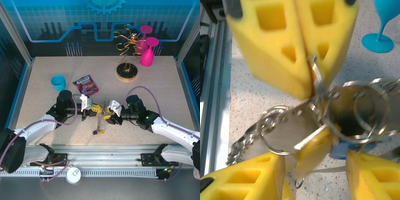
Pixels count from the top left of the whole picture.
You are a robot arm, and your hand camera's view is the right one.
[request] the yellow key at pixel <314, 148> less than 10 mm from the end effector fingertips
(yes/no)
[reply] No.
